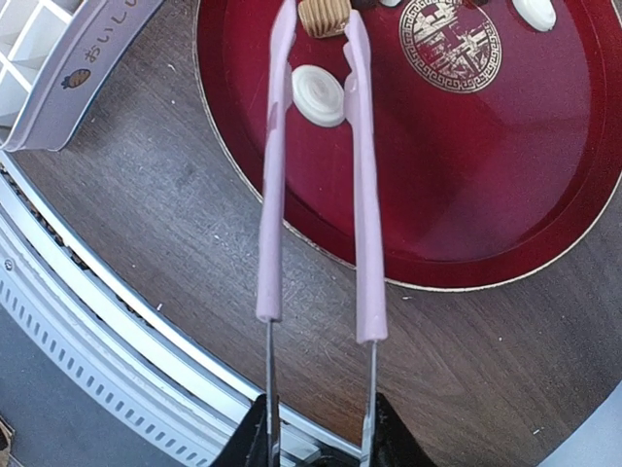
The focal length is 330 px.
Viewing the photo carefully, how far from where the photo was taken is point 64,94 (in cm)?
14.9

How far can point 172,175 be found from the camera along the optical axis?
0.190 metres

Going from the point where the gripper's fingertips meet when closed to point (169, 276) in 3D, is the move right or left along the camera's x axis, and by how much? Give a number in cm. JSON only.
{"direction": "left", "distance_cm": 9.9}

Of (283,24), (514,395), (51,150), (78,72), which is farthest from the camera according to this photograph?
(514,395)

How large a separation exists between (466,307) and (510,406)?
0.409ft

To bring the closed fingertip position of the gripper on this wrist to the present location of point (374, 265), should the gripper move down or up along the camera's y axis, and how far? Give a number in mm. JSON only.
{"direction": "up", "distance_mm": 46}

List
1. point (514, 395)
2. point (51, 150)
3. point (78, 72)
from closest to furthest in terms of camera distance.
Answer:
point (78, 72) → point (51, 150) → point (514, 395)

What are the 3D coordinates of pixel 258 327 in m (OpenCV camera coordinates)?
(-0.038, 0.064, 0.210)

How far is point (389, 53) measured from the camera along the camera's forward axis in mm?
171

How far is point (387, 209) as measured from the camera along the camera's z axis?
19.1 cm

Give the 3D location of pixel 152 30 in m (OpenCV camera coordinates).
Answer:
(-0.107, -0.131, 0.170)

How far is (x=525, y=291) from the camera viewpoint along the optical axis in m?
0.205

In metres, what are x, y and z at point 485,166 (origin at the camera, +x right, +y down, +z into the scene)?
(0.106, -0.040, 0.185)

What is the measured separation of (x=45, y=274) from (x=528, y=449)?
19.05 inches

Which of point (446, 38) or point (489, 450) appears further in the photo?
point (489, 450)

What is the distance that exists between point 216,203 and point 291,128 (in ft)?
0.207

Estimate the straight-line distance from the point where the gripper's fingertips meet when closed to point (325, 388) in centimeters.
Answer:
14.1

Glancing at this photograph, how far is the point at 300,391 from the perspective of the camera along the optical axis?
0.221 meters

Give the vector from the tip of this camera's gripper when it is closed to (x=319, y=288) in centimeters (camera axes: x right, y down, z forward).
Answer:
(0.0, -1.9, 11.2)

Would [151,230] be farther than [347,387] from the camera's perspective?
No

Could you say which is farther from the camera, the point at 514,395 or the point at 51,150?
the point at 514,395

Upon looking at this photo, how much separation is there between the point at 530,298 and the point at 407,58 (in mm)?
188

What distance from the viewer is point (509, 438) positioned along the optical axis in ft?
0.778

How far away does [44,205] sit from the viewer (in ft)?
0.631

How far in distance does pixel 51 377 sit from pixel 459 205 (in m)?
0.372

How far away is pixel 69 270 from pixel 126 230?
0.069 m

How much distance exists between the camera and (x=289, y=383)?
219 millimetres
